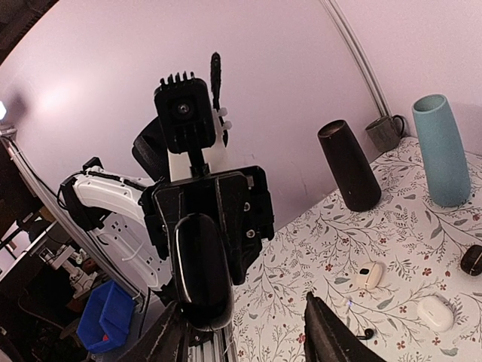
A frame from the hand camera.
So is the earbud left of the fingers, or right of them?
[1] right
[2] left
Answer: 1
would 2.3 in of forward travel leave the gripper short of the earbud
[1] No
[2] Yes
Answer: 2
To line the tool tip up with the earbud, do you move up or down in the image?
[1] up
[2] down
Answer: 2
